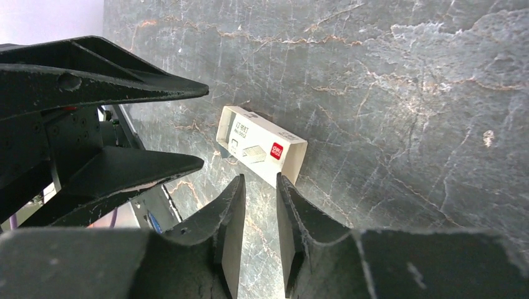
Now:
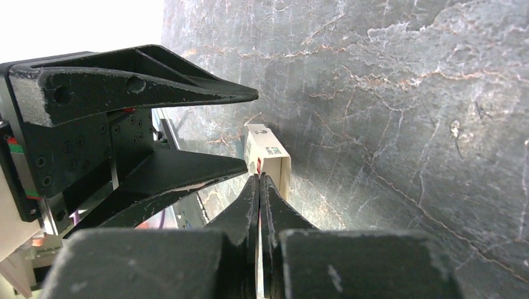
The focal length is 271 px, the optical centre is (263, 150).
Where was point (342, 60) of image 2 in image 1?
[357, 55]
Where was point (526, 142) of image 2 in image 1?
out of view
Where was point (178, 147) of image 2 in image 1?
[134, 131]
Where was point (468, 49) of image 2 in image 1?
[510, 60]
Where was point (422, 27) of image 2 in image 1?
[458, 31]
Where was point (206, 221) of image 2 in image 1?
[174, 212]
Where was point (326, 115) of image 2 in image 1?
[334, 111]
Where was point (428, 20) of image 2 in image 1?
[467, 24]
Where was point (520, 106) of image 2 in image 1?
out of view
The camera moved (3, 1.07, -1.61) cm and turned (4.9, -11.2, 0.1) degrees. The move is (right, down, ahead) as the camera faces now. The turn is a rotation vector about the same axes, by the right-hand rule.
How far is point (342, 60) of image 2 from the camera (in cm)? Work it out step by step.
Match in image 1: (357, 55)
Lens distortion: small
Corrected for the turn = (357, 55) rotated by (-4.9, 11.2, -0.1) degrees = (418, 73)
Disparity in x = 418 - 342 = 76 px
Pixels from centre = 418 - 263 = 155 px
Depth = (focal length * move right - pixels from centre * move ahead) / disparity = (271 * 3 - 155 * (-1.61)) / 76 = (813 - (-249.55)) / 76 = 1062.55 / 76 = 14.0 cm
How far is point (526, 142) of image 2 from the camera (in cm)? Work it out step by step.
Match in image 1: out of view, so can't triangulate
Depth by eye ≈ 7.9 cm
